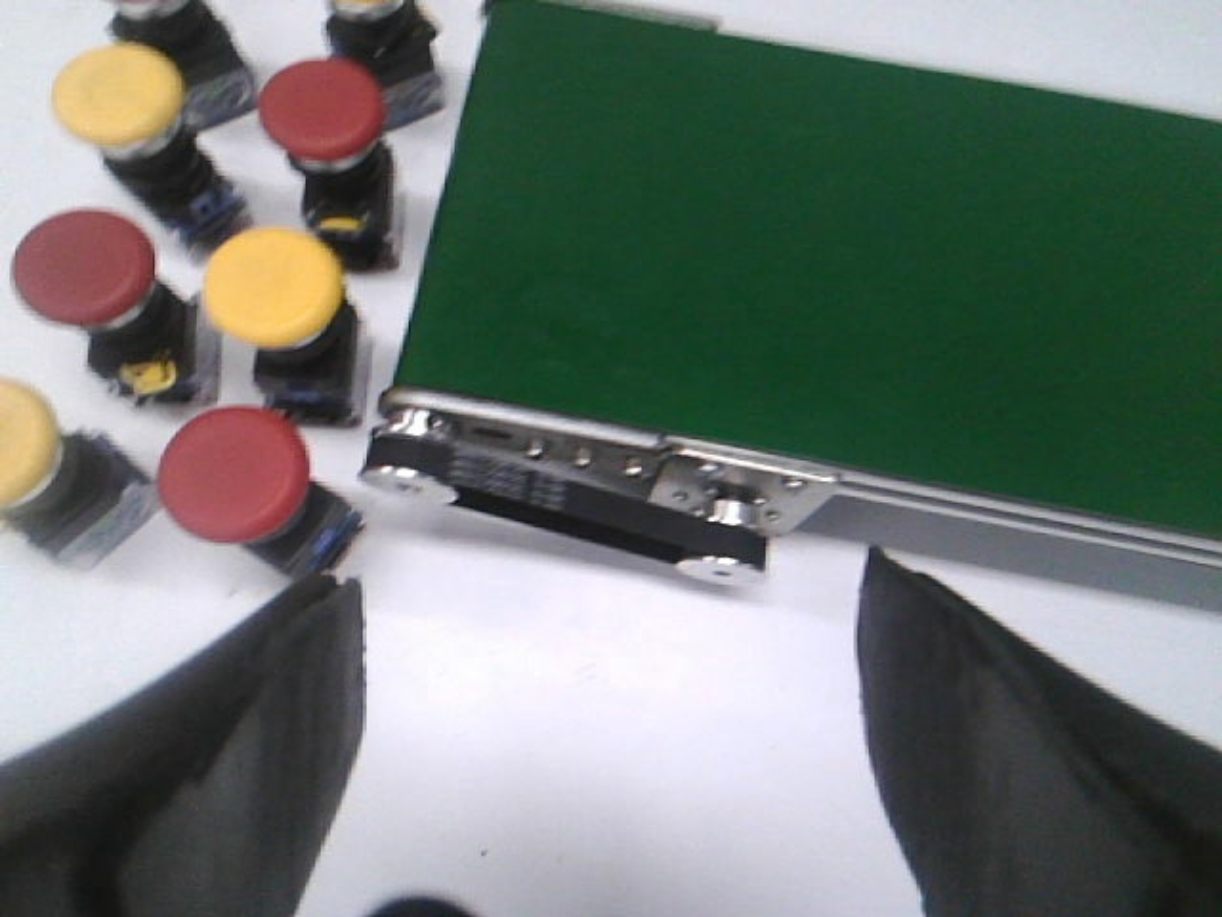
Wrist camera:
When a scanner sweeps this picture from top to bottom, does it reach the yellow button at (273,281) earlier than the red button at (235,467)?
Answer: yes
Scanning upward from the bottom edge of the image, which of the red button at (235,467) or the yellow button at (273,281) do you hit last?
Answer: the yellow button
